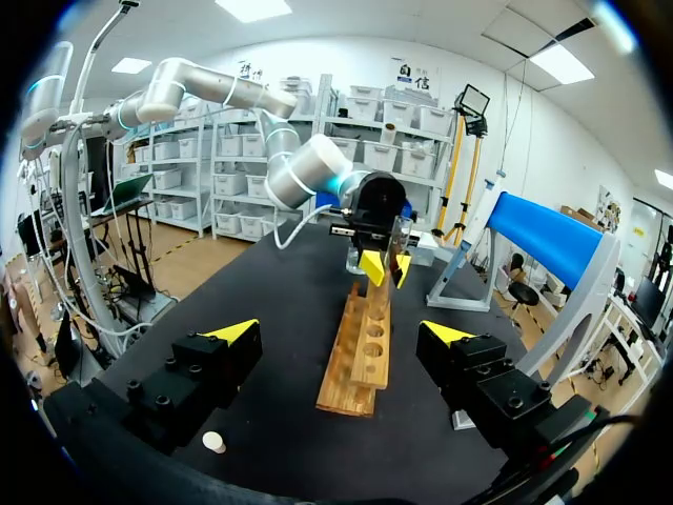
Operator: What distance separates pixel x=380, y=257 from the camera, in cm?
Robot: I'd say 26.9 centimeters.
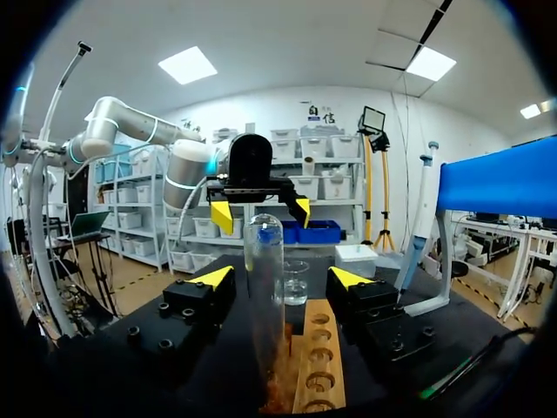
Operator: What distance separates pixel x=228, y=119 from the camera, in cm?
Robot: I'd say 242.1 centimeters.
